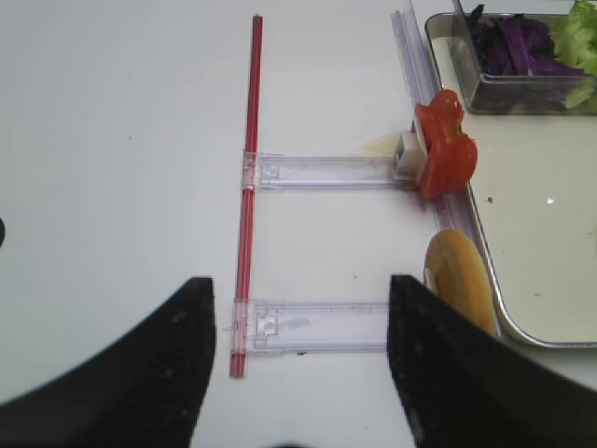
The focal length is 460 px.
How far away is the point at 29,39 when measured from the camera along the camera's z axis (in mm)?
500

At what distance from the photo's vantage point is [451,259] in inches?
10.78

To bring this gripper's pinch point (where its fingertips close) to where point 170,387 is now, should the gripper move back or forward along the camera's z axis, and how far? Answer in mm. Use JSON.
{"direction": "back", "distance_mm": 38}

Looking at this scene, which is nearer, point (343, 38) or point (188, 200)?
point (188, 200)

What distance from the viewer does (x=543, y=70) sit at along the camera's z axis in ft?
1.43

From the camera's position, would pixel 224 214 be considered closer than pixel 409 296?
No

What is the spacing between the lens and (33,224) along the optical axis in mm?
375

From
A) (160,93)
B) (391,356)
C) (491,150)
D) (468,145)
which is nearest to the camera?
(391,356)

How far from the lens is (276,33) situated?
51.4 centimetres

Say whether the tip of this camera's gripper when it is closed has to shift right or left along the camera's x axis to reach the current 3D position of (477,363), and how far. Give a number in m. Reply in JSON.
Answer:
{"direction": "right", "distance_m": 0.028}

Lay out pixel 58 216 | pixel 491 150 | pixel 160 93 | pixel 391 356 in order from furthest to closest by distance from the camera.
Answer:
pixel 160 93 > pixel 491 150 > pixel 58 216 > pixel 391 356

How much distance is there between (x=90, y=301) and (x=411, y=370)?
0.990ft

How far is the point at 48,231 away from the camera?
1.219ft

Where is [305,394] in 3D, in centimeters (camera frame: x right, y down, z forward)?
(0.4, 12.9, 30.9)

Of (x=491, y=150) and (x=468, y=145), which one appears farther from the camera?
(x=491, y=150)

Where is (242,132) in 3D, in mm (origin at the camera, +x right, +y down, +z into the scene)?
(-55, -67, 434)

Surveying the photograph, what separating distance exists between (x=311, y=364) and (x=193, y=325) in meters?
0.24

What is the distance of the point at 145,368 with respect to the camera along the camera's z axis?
7.4 cm

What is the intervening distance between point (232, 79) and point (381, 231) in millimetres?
224

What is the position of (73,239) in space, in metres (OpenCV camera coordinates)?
(-0.181, 0.030, 0.368)

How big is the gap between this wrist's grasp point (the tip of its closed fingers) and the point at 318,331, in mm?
221

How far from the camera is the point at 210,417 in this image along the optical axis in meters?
0.30

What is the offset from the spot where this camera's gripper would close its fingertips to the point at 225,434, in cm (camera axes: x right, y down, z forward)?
(-4.9, 12.1, 17.4)

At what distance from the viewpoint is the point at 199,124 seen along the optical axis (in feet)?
1.44

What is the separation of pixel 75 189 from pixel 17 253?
67mm

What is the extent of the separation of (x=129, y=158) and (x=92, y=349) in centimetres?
17.0

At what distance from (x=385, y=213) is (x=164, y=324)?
0.32 metres
